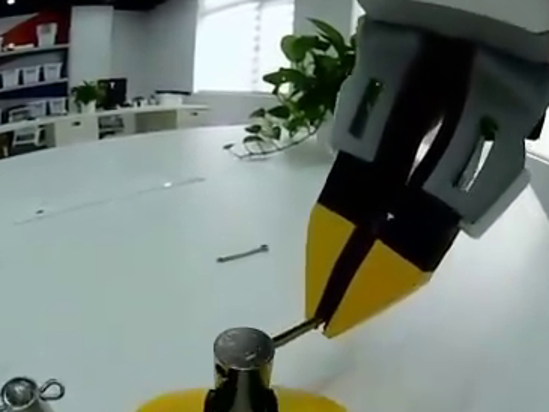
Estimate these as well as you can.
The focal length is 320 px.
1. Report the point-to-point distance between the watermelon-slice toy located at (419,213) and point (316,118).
I don't see a watermelon-slice toy.
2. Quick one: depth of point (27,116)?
3620 mm
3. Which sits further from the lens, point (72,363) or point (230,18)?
Point (230,18)
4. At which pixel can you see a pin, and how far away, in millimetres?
(244,360), 91 mm
